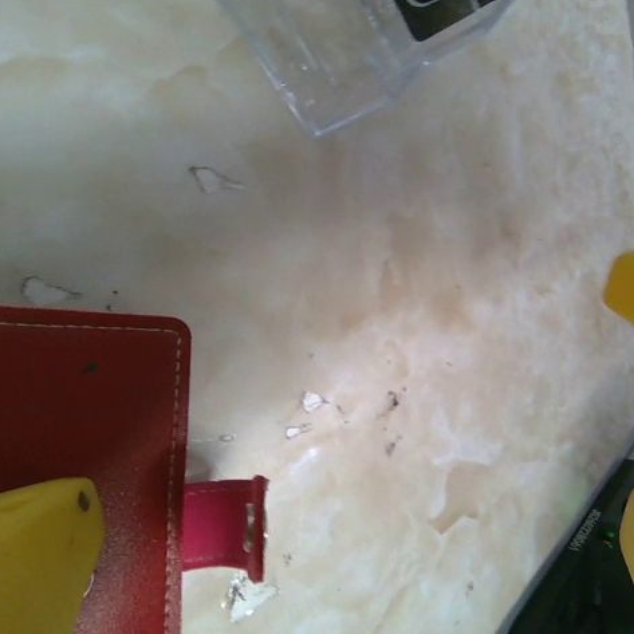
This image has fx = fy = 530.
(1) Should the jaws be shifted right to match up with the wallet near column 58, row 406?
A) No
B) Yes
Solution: A
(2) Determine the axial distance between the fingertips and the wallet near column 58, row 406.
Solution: 0.012 metres
